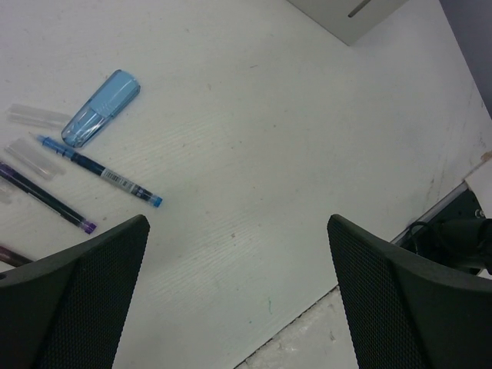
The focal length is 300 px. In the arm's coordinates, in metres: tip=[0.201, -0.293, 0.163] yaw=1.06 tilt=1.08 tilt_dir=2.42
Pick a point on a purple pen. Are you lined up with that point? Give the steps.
Purple pen: pixel (9, 173)
Going straight down, the gripper lands at: (180, 241)
Error right in the picture: about -0.142 m
Error up in the picture: about 0.052 m
Picture right, in the arm's axes = (cos(yaw), sin(yaw)) = (cos(1.06), sin(1.06)) = (0.489, 0.872)
Picture up, in the arm's axes = (-sin(yaw), cos(yaw)) = (-0.872, 0.489)
Move = error right * picture right + error up * picture up = -0.142 * (0.489, 0.872) + 0.052 * (-0.872, 0.489) = (-0.115, -0.098) m
Target = tip + move = (0.201, -0.293) + (-0.115, -0.098) = (0.086, -0.391) m
Distance to move = sqrt((-0.115)^2 + (-0.098)^2) = 0.151 m
Lined up (within 0.02 m)? 0.151 >= 0.02, so no
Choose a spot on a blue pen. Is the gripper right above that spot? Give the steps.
Blue pen: pixel (111, 177)
Going straight down, the gripper lands at: (180, 241)
Error right in the picture: about -0.065 m
Error up in the picture: about 0.055 m
Picture right, in the arm's axes = (cos(yaw), sin(yaw)) = (cos(1.06), sin(1.06)) = (0.489, 0.872)
Picture up, in the arm's axes = (-sin(yaw), cos(yaw)) = (-0.872, 0.489)
Move = error right * picture right + error up * picture up = -0.065 * (0.489, 0.872) + 0.055 * (-0.872, 0.489) = (-0.080, -0.030) m
Target = tip + move = (0.201, -0.293) + (-0.080, -0.030) = (0.121, -0.323) m
Distance to move = sqrt((-0.080)^2 + (-0.030)^2) = 0.085 m
Lined up (within 0.02 m)? 0.085 >= 0.02, so no
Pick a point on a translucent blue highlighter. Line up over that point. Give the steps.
Translucent blue highlighter: pixel (120, 88)
Going straight down, the gripper lands at: (180, 241)
Error right in the picture: about -0.065 m
Error up in the picture: about 0.137 m
Picture right, in the arm's axes = (cos(yaw), sin(yaw)) = (cos(1.06), sin(1.06)) = (0.489, 0.872)
Picture up, in the arm's axes = (-sin(yaw), cos(yaw)) = (-0.872, 0.489)
Move = error right * picture right + error up * picture up = -0.065 * (0.489, 0.872) + 0.137 * (-0.872, 0.489) = (-0.151, 0.010) m
Target = tip + move = (0.201, -0.293) + (-0.151, 0.010) = (0.050, -0.283) m
Distance to move = sqrt((-0.151)^2 + 0.010^2) = 0.151 m
Already lined up (within 0.02 m)? 0.151 >= 0.02, so no
